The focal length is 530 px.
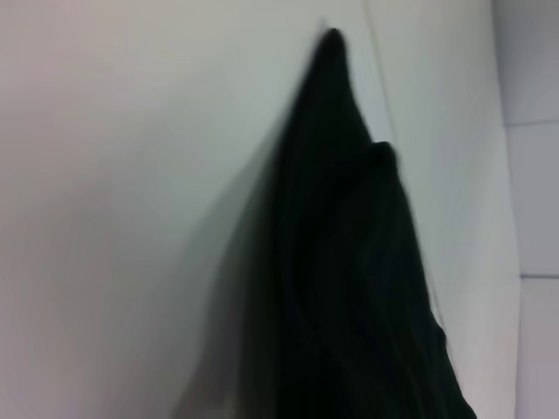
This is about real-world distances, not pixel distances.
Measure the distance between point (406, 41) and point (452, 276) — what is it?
0.771 ft

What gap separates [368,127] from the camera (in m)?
0.288

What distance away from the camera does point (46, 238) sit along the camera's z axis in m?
0.115

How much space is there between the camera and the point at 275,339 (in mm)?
202

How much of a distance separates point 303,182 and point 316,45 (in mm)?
70

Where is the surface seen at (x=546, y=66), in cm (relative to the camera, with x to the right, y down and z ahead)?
(43.4, -23.3, 85.5)

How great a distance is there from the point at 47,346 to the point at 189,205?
0.192 ft

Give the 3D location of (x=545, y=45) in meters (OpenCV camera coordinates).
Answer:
(0.421, -0.259, 0.833)

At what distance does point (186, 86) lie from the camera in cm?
15.9

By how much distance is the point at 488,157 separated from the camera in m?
0.757

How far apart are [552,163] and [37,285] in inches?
40.17

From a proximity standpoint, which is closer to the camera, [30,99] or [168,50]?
[30,99]

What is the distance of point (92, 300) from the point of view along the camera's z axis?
0.413 feet

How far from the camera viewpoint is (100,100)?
0.130 m

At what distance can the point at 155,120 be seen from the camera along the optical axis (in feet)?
0.480

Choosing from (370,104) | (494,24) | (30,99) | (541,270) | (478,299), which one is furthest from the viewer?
(541,270)

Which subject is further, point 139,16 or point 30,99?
point 139,16
